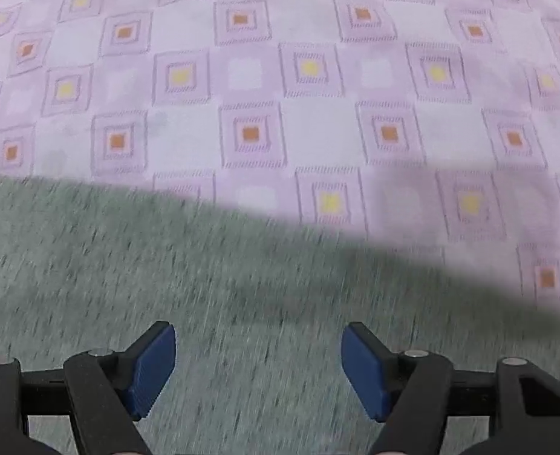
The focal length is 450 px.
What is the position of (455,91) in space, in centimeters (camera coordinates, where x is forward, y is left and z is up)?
(24.5, -10.4, 8.0)

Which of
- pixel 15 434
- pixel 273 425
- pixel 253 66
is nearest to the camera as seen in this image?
pixel 15 434

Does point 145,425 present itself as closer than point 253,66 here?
Yes

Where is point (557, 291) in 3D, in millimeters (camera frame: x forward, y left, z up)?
(209, -150, -34)

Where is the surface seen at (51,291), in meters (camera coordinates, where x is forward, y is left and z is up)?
(0.214, 0.120, -0.034)

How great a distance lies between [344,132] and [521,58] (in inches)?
5.42

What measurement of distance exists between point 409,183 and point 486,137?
5.8 cm

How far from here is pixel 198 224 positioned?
223 mm

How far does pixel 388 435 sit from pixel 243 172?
0.18 metres

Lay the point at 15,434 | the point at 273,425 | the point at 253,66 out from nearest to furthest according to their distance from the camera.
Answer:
the point at 15,434, the point at 273,425, the point at 253,66

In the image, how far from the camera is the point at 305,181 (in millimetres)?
234

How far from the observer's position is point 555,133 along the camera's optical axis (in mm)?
236

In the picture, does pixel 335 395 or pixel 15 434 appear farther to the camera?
pixel 335 395

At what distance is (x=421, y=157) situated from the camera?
23.5cm

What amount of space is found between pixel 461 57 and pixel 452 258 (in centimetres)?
12.8

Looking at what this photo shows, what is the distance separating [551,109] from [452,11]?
0.300 feet

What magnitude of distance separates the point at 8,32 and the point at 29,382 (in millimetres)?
304

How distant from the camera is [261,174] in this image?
23.6 centimetres

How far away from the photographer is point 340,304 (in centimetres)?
21.3

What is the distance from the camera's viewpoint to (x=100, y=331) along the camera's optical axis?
21.2 centimetres

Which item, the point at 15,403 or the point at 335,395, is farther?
the point at 335,395

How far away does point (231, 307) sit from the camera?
0.705 feet

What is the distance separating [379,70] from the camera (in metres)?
0.25
